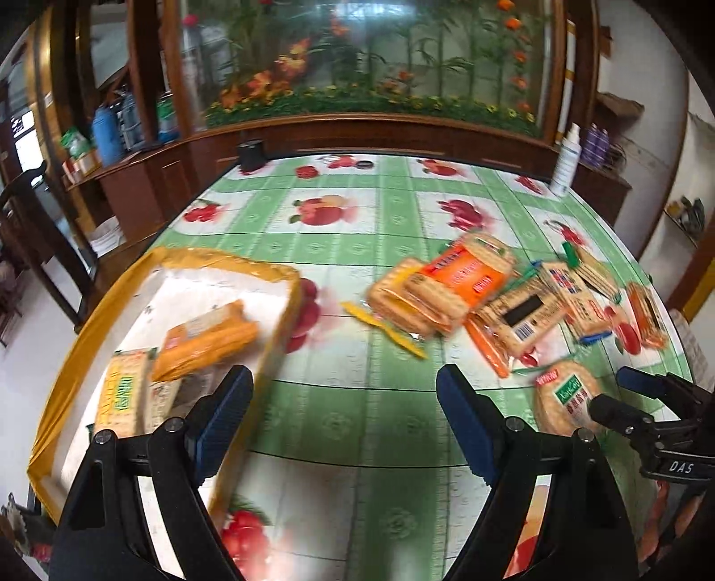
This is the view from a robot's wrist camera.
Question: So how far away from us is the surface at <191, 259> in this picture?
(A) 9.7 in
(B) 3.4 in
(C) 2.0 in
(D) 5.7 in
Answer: A

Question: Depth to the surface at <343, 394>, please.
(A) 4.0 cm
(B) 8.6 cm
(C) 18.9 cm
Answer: C

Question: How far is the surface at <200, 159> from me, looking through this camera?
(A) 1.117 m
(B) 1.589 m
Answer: A

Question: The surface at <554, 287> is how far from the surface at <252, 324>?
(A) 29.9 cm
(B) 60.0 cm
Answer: A

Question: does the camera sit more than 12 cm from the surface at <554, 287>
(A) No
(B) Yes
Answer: B

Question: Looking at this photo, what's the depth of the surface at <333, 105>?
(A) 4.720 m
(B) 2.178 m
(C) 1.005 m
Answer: C

